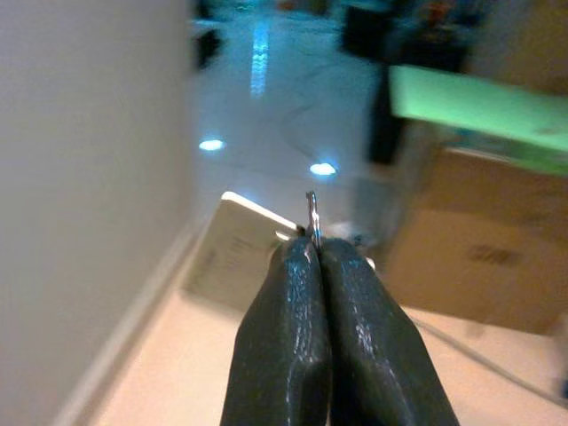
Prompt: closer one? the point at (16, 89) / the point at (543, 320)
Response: The point at (16, 89)

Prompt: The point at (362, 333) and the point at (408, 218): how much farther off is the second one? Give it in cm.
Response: 80.7 centimeters

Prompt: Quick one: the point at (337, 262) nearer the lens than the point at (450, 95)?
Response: Yep

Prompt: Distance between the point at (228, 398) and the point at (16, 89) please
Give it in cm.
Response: 50.5 centimeters

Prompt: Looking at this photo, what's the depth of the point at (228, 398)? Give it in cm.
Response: 5.9 centimeters

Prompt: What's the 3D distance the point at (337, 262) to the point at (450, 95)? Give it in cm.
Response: 90.6 centimeters

